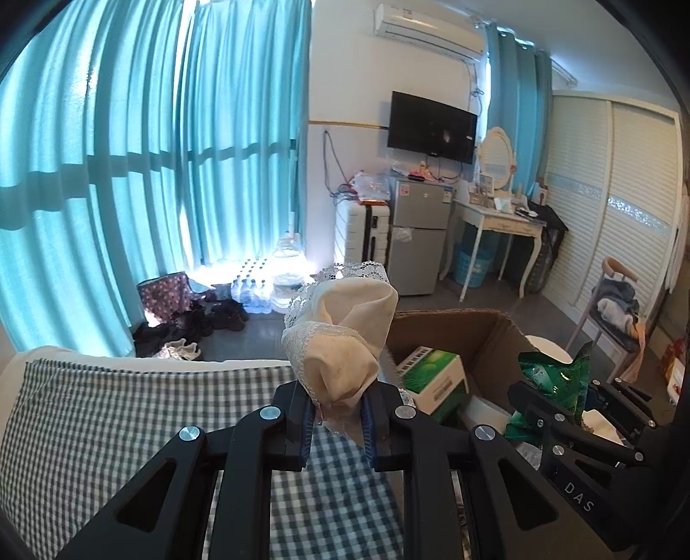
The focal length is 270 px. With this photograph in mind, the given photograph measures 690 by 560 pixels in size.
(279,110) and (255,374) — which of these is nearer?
(255,374)

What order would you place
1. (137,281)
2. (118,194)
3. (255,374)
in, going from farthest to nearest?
1. (137,281)
2. (118,194)
3. (255,374)

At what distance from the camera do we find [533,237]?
68.34 inches

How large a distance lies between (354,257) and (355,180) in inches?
19.10

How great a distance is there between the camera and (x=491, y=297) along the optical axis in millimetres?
1937

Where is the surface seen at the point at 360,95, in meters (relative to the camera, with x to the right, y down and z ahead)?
(0.176, -1.387, 1.450)

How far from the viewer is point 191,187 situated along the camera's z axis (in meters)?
1.669

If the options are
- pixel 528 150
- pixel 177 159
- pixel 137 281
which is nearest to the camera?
pixel 137 281

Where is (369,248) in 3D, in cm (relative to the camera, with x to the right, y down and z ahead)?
(21.3, -29.3, 162.0)

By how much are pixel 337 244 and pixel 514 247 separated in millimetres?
1650

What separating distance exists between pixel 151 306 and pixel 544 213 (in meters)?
3.037

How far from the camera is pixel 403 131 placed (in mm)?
1544

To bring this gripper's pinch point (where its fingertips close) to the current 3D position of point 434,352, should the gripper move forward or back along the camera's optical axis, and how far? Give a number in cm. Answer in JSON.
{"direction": "forward", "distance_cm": 22.5}

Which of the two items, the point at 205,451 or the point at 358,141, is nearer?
the point at 205,451

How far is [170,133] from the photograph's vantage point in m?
1.313

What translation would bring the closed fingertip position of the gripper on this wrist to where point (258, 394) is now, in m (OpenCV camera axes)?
(-0.122, 0.123, 0.266)

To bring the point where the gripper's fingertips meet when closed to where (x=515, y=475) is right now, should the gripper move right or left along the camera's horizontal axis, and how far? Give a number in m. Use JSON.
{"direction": "right", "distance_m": 0.047}

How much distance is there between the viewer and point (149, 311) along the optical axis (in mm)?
1333

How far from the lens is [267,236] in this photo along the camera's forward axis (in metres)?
1.968

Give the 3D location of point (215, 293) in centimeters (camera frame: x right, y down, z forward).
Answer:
(-78.7, -1.7, 164.1)

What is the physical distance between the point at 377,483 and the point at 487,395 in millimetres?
250

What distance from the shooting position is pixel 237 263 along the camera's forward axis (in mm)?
1974

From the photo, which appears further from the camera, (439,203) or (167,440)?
(439,203)

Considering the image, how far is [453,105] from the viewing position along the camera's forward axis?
4.876ft

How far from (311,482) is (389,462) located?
30.4 centimetres

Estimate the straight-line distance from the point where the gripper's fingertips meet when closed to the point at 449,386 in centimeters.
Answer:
25.1

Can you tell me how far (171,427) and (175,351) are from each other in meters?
1.000
